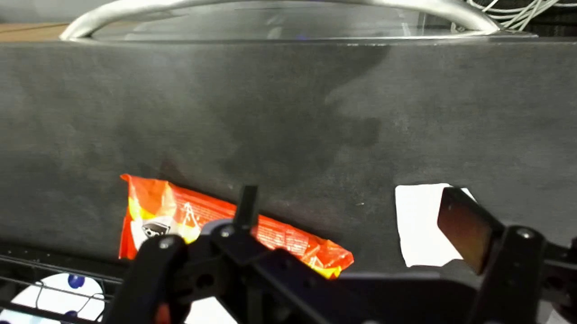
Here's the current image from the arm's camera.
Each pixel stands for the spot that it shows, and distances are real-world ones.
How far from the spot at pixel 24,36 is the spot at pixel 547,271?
54.7 cm
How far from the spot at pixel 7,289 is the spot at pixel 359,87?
59.2 cm
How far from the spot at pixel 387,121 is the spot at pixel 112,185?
36.5 cm
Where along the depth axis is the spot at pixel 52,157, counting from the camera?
44.2 cm
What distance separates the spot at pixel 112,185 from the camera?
44.9 cm
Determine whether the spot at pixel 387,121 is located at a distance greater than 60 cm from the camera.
no
